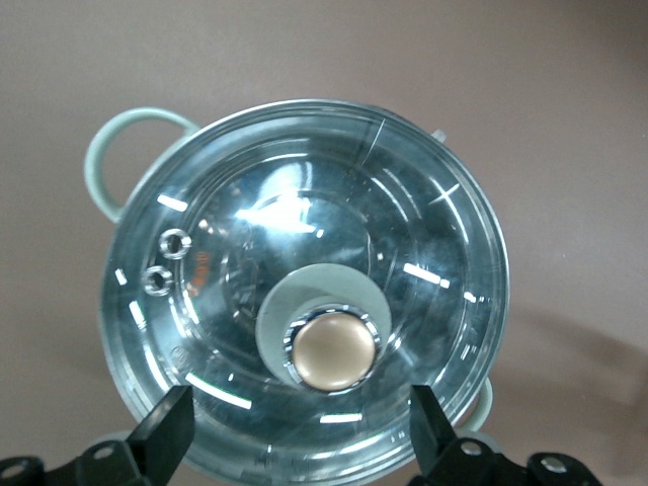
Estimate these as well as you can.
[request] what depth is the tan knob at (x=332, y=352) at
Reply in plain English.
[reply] The camera is separated from the tan knob at (x=332, y=352) by 0.172 m.
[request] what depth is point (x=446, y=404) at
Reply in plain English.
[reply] The camera is separated from point (x=446, y=404) by 0.245 m.
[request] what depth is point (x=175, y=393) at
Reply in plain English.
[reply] The camera is separated from point (x=175, y=393) by 0.141 m.
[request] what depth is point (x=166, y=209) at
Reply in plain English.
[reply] The camera is separated from point (x=166, y=209) by 0.214 m.
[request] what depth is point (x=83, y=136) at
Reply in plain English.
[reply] The camera is separated from point (x=83, y=136) by 0.317 m.
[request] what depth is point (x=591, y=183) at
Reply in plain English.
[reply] The camera is separated from point (x=591, y=183) by 0.401 m.
